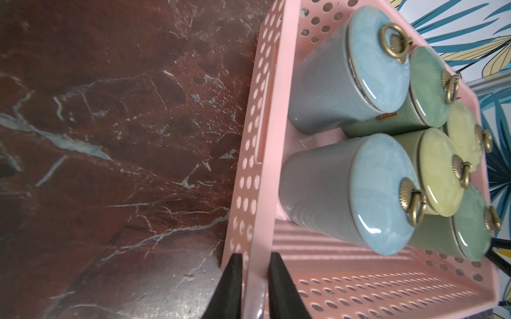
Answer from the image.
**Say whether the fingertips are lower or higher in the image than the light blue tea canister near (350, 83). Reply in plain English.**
In the image, the fingertips appear lower than the light blue tea canister near (350, 83).

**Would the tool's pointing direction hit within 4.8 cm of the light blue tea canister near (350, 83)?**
No

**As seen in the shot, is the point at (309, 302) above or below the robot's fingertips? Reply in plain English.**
The point at (309, 302) appears below the robot's fingertips in the shot.

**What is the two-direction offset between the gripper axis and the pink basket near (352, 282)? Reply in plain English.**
The in-plane displacement between the gripper axis and the pink basket amounts to 9.3 cm right and 8.9 cm down.

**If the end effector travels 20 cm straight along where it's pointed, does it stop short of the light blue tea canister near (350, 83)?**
No

